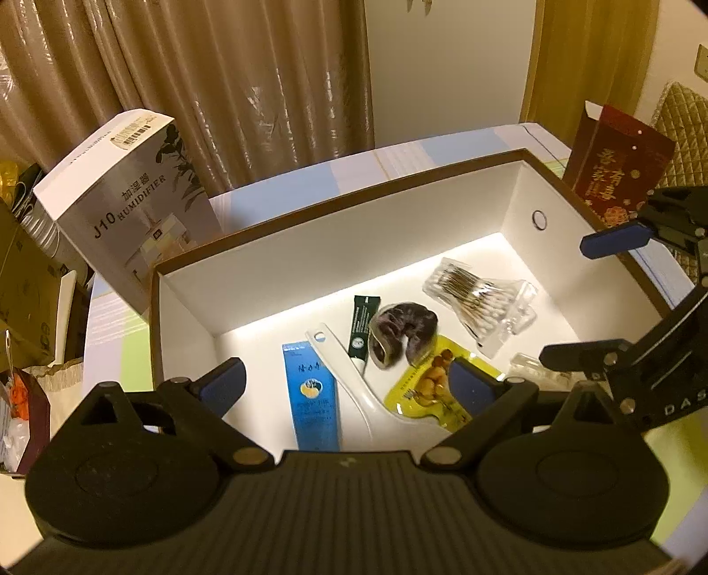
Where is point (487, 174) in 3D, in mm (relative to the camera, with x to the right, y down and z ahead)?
(126, -97, 268)

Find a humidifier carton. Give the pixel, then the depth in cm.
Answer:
(128, 204), 22.6 cm

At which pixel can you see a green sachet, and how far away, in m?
(362, 327), 0.291 m

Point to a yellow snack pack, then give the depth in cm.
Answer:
(432, 389), 24.9 cm

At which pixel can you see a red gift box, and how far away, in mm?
(620, 168), 265 mm

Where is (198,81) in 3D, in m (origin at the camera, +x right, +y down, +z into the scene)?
(-0.537, -0.719, 0.938)

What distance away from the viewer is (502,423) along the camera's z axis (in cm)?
6.9

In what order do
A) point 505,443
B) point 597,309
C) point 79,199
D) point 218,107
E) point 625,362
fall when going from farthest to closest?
point 218,107
point 597,309
point 79,199
point 625,362
point 505,443

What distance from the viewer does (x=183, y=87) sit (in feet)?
3.047

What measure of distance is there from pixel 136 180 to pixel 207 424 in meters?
0.240

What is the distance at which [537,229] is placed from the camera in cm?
28.8

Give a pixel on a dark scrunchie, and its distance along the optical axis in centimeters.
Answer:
(405, 327), 26.8 centimeters

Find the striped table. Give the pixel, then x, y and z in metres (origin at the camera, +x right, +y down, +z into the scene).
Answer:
(354, 164), at (0.010, -0.168, 0.454)

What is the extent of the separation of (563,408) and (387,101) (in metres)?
1.213

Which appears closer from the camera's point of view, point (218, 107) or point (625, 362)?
point (625, 362)

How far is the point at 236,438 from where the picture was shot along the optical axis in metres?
0.066

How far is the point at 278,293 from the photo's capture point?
0.293 metres

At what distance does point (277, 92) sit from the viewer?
1.110 m

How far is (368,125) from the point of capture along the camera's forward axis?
1.323m

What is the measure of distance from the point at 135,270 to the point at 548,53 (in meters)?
0.686

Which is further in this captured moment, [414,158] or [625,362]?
[414,158]

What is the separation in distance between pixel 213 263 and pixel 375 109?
47.66 inches

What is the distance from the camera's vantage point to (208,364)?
0.265 meters
